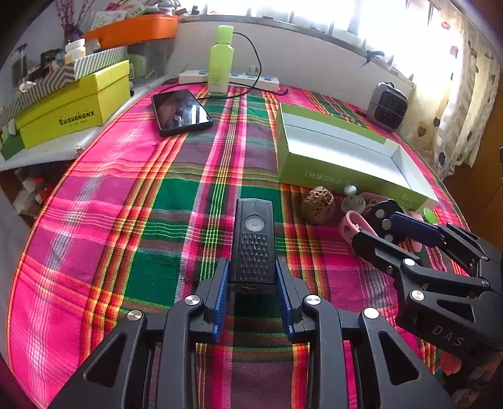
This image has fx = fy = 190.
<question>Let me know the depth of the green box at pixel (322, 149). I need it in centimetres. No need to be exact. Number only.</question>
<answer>24</answer>
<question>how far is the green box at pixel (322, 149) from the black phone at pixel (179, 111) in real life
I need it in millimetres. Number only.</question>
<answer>214</answer>
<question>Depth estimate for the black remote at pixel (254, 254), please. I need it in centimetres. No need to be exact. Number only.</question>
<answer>11</answer>
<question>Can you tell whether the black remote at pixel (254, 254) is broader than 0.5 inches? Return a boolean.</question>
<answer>True</answer>
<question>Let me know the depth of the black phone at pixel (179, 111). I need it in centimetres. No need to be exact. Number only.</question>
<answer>24</answer>
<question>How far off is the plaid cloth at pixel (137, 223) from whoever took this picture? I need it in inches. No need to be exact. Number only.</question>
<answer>5</answer>
